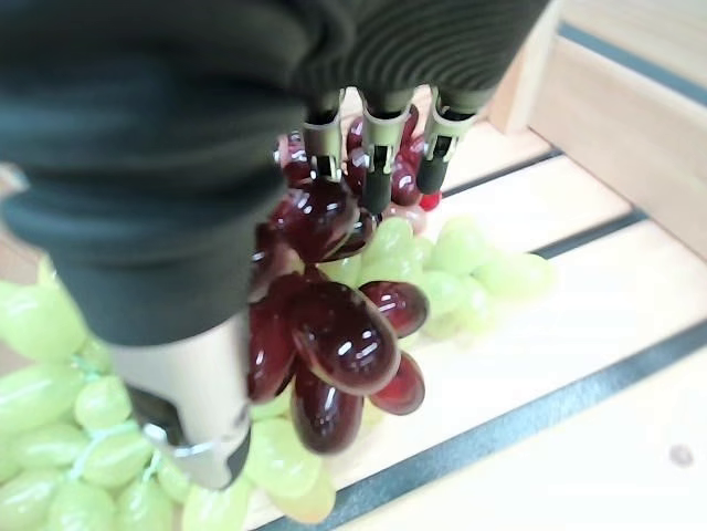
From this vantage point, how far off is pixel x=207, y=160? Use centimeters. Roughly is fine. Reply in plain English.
Pixel x=207, y=160 lies at roughly 5 centimeters from the camera.
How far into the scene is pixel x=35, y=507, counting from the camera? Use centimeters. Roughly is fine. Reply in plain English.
The estimated depth of pixel x=35, y=507 from the camera is 13 centimeters.
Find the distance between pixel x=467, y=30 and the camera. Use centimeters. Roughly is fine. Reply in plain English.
Looking through the camera, pixel x=467, y=30 is about 6 centimeters away.
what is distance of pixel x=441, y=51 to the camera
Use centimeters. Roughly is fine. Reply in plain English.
Relative to the camera, pixel x=441, y=51 sits at a depth of 7 centimeters.
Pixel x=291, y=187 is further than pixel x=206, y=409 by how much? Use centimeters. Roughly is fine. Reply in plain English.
Along the optical axis, pixel x=291, y=187 is offset behind pixel x=206, y=409 by 7 centimeters.
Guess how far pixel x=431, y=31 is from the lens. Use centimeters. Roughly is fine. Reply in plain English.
The camera's distance to pixel x=431, y=31 comes out to 6 centimeters.
